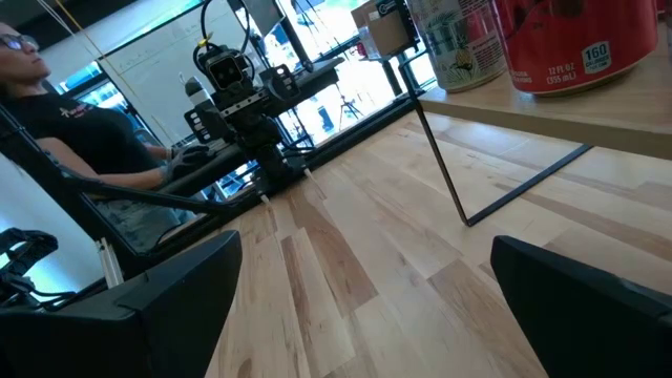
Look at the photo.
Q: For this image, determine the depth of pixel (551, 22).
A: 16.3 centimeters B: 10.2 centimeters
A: A
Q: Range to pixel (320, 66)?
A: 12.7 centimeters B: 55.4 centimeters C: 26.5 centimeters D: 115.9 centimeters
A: D
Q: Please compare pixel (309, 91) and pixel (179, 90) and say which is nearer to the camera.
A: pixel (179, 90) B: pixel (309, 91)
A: B
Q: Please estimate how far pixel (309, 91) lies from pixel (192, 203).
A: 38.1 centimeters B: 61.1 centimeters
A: B
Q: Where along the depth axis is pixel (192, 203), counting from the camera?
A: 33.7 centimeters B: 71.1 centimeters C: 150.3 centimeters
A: B
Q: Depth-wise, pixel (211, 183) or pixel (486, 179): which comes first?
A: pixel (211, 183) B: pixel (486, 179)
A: B
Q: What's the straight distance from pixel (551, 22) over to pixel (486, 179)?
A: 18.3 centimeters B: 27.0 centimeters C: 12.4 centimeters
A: B
